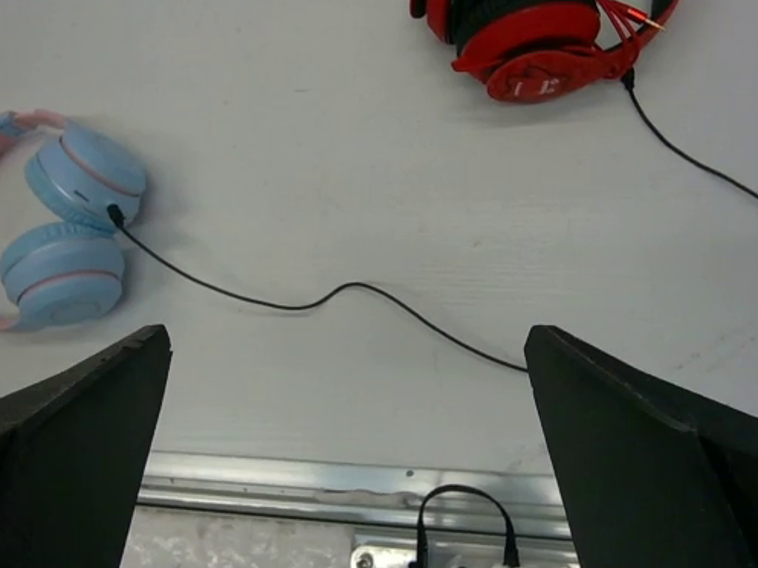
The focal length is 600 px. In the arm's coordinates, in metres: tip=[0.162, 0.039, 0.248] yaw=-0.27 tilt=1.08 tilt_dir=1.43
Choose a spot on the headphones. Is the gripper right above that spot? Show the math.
Headphones: at (54, 242)
Spot straight below the gripper: (446, 359)
Error right in the picture: about -0.250 m
Error up in the picture: about 0.080 m
Picture right, in the arm's axes = (cos(yaw), sin(yaw)) = (cos(-0.27), sin(-0.27)) = (0.964, -0.267)
Picture up, in the arm's axes = (-sin(yaw), cos(yaw)) = (0.267, 0.964)
Move = error right * picture right + error up * picture up = -0.250 * (0.964, -0.267) + 0.080 * (0.267, 0.964) = (-0.220, 0.144) m
New position = tip + move = (0.162, 0.039) + (-0.220, 0.144) = (-0.058, 0.183) m
Distance to move = sqrt((-0.220)^2 + 0.144^2) = 0.263 m
Lined up (within 0.02 m)? 0.263 >= 0.02, so no
